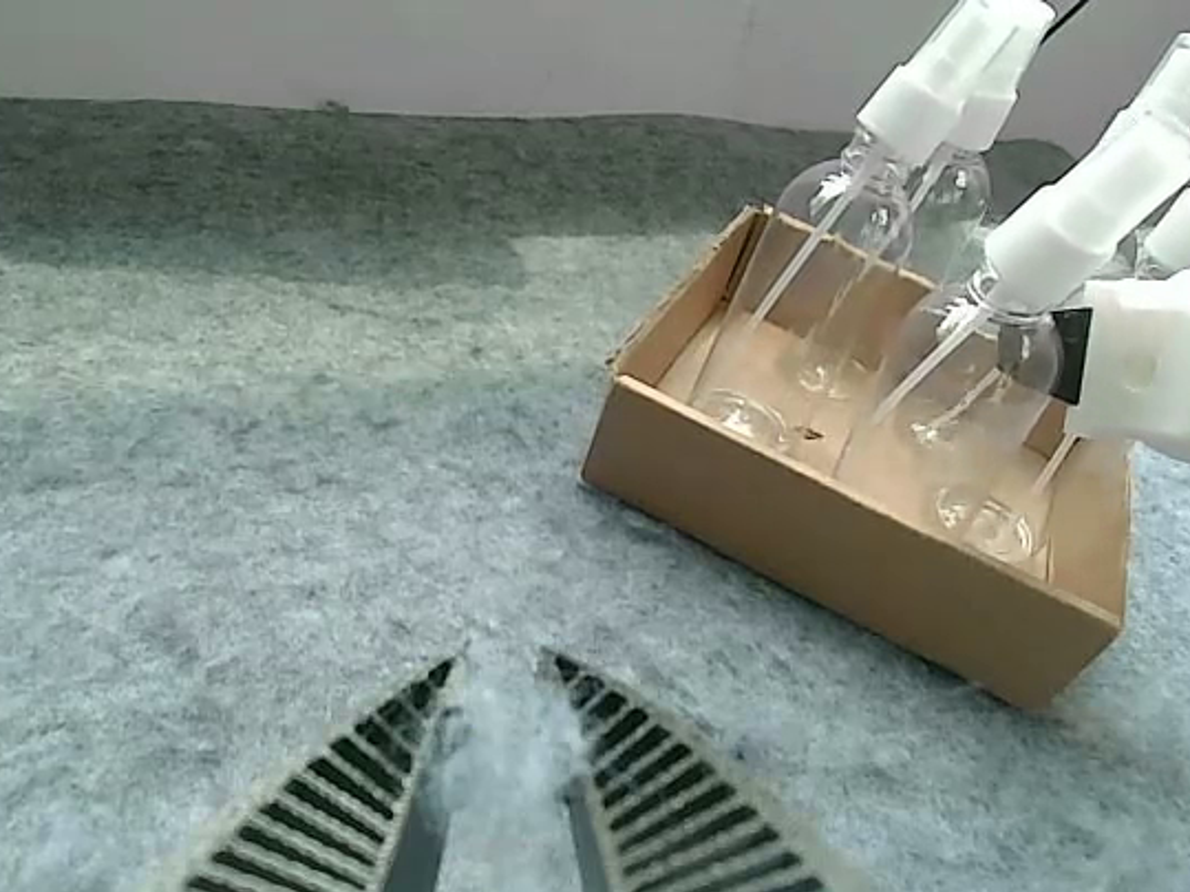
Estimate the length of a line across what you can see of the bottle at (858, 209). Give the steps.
True size ≈ 3.7 cm
Edges: (799, 179), (911, 236)
Size in pixels = sqrt((911 - 799)^2 + (236 - 179)^2) = 126 px
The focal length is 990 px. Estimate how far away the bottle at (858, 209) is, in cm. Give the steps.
Depth = focal length * true size / size in pixels = 990 * 3.7 / 126 = 29.1 cm
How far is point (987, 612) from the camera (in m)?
0.276
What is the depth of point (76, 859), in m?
0.200
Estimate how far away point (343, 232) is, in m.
0.390
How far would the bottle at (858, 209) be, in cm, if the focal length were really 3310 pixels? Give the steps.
Depth = focal length * true size / size in pixels = 3310 * 3.7 / 126 = 97.2 cm
